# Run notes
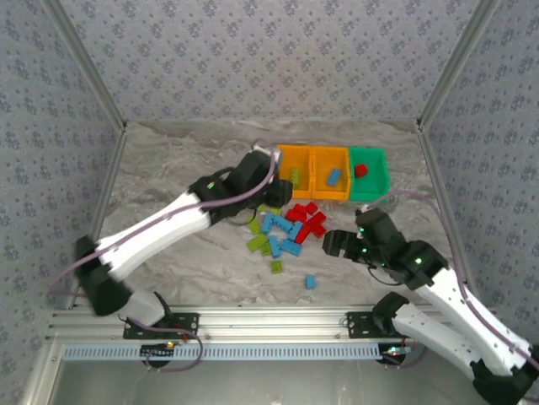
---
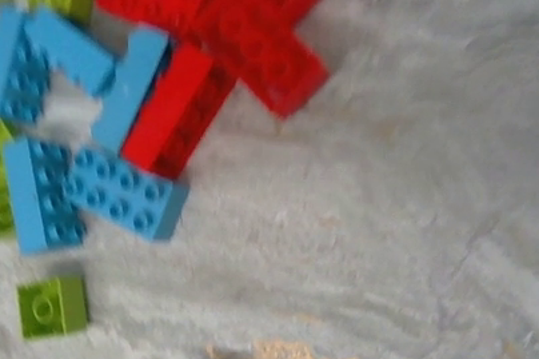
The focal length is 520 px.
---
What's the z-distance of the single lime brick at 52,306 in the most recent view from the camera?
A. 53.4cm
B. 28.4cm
B
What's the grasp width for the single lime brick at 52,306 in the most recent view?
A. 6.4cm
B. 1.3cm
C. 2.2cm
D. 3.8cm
D
